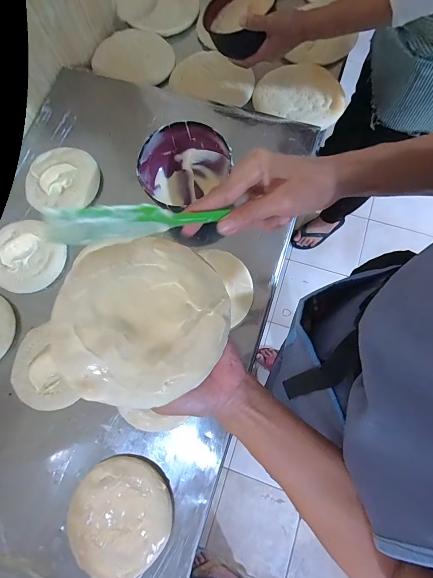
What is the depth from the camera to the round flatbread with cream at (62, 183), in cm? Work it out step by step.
Edges: (25, 180), (100, 180)
True size parallel to the image plane ≈ 15.3 cm
Size in pixels = 100 - 25 = 75 px
Focal length ≈ 300 px
Depth = focal length * true size / size in pixels = 300 * 15.3 / 75 = 61.2 cm
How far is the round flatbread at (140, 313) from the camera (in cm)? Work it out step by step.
Edges: (49, 323), (230, 323)
True size parallel to the image plane ≈ 15.3 cm
Size in pixels = 230 - 49 = 181 px
Depth = focal length * true size / size in pixels = 300 * 15.3 / 181 = 25.4 cm
